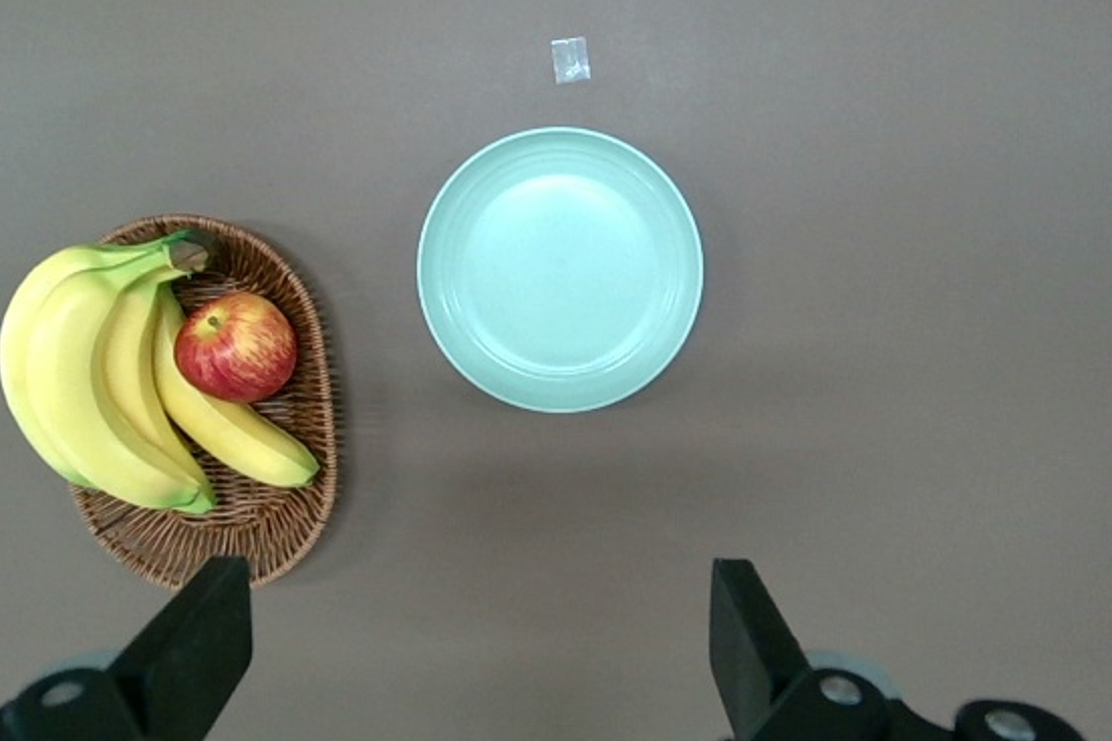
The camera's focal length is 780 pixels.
When carrying the plate located at 559,246 past obstacles, does the arm need less clearance than with the red-yellow apple?
No

In a largest-first ranking, would it be wrong to place the plate located at 559,246 behind the red-yellow apple?
Yes

